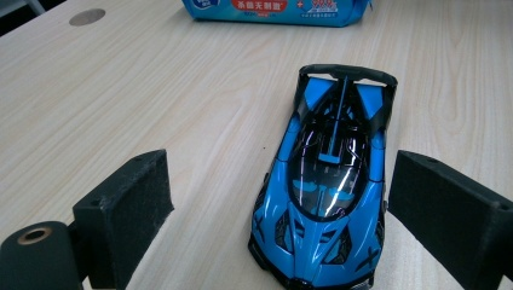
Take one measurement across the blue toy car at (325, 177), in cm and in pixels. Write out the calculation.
Real span ~ 6.4 cm
Edge pixels: (269, 173), (383, 182)
Apparent span = sqrt((383 - 269)**2 + (182 - 173)**2) = 114 px
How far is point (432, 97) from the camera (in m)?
0.211
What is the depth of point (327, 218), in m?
0.136
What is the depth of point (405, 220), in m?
0.090
